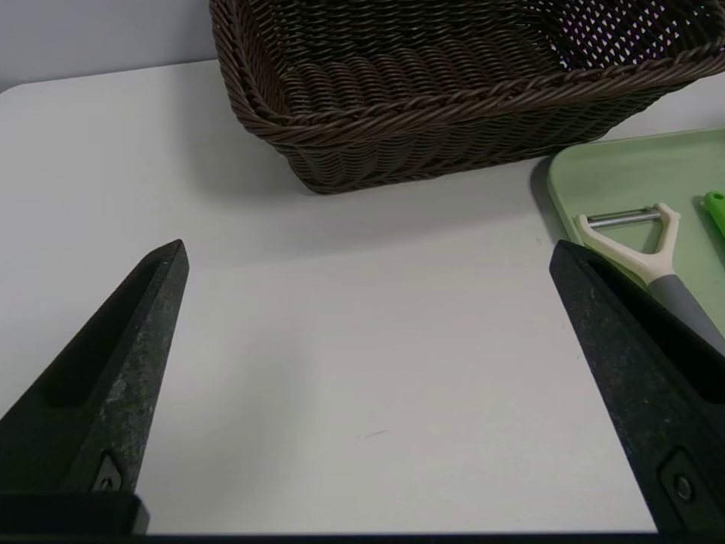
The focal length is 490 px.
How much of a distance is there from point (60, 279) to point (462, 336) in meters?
0.267

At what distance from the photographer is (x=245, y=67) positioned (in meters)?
0.266

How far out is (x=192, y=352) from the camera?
0.956 ft

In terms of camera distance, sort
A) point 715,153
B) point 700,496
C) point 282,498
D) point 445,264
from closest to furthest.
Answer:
point 700,496
point 282,498
point 445,264
point 715,153

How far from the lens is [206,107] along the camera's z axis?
394 mm

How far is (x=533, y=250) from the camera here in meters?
0.331

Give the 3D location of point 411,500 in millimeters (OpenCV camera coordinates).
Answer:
(25, 119, 256)

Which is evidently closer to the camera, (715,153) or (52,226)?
(52,226)

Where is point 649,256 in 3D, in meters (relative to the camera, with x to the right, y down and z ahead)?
(0.177, -0.010, 0.315)

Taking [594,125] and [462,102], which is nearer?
[462,102]

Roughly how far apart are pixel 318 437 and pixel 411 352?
7.4 cm

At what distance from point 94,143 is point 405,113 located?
0.875 ft

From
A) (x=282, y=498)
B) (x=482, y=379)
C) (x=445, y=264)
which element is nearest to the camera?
(x=282, y=498)

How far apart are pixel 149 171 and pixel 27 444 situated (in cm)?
33.5

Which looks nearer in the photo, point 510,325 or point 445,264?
point 510,325

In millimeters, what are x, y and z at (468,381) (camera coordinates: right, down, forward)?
(61, 63, 287)

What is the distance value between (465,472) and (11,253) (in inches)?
12.97

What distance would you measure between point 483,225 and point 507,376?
4.15 inches

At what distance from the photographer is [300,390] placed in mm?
282

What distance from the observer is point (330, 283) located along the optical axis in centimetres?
31.6

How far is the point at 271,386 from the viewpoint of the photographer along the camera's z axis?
28.3 cm

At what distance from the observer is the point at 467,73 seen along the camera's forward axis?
0.402m

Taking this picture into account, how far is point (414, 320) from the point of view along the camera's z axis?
30.5cm
